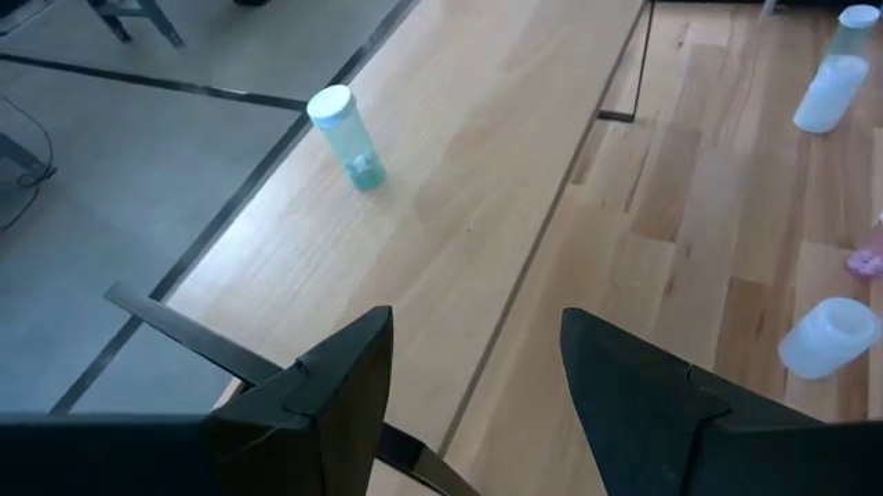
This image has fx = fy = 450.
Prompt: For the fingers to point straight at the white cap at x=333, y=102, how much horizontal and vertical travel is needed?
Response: left 2.8 inches / up 1.9 inches

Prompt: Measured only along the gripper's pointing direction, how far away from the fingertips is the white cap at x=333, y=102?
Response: 6.3 inches

